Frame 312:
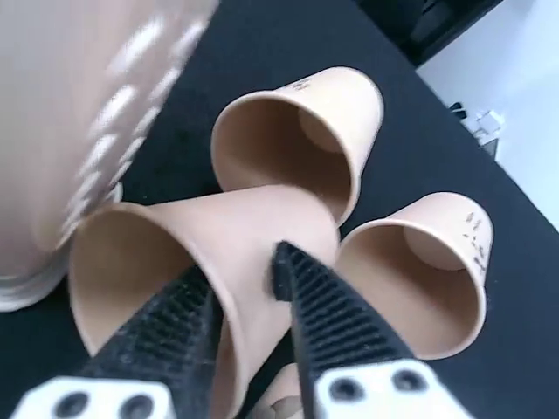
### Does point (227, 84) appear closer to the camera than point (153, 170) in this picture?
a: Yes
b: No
b

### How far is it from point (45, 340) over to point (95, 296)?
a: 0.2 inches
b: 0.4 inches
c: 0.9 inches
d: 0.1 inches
c

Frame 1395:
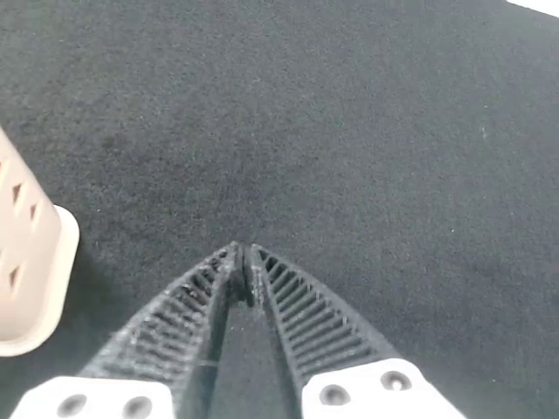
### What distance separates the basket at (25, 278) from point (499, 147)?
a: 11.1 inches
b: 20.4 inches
a

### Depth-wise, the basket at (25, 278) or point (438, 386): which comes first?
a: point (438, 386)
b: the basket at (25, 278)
b

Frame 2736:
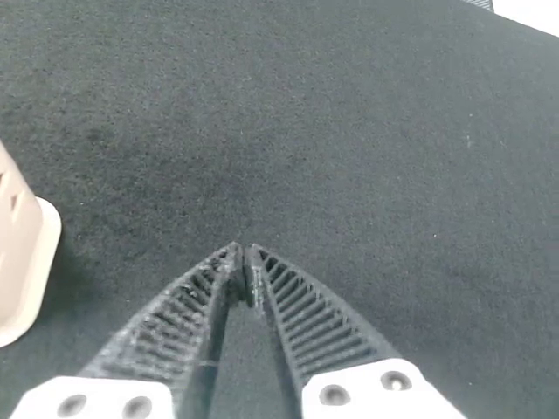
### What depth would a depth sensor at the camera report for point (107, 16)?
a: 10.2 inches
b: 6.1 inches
a

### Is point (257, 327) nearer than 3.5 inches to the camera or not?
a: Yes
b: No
b

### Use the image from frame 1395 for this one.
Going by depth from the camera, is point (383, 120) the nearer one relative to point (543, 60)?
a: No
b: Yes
b

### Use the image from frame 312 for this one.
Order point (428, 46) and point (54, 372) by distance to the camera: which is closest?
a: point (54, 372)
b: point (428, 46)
a

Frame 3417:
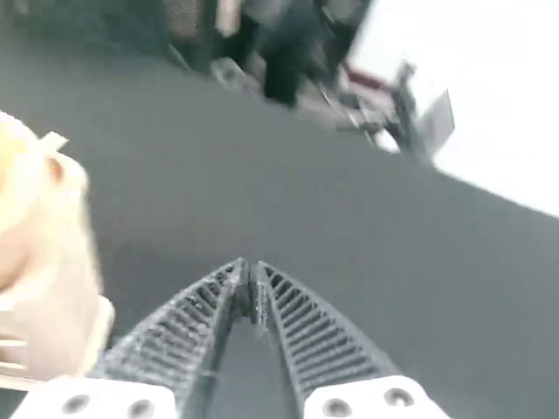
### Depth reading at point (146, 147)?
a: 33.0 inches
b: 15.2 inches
b

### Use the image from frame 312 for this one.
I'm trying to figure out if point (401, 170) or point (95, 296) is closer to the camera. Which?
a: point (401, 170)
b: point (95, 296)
b

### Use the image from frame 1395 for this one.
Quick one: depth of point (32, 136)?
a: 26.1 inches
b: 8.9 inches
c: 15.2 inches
b

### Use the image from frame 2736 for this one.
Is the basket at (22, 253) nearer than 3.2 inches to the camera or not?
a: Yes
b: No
b

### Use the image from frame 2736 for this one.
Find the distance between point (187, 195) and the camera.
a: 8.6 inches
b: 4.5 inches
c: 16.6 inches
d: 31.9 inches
a

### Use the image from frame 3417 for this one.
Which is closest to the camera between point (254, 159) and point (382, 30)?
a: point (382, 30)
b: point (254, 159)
b

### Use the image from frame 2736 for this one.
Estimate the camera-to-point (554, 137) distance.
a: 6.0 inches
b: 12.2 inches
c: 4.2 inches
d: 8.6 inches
b

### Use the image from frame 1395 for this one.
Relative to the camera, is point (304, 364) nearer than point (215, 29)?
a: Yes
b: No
a

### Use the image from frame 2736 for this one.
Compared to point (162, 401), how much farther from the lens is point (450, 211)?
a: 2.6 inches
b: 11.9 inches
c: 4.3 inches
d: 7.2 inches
d

